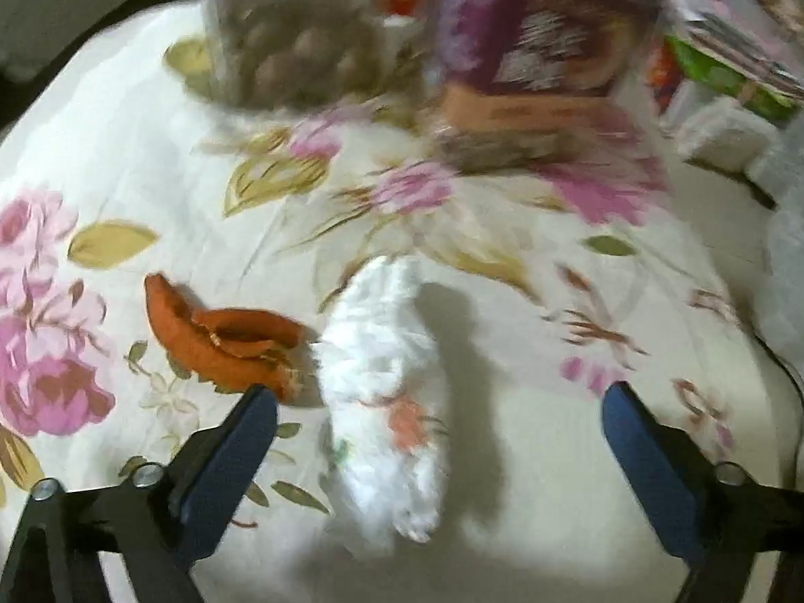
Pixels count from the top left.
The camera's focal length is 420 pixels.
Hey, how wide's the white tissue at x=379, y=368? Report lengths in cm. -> approximately 3.4 cm
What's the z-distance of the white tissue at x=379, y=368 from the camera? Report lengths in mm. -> approximately 115 mm
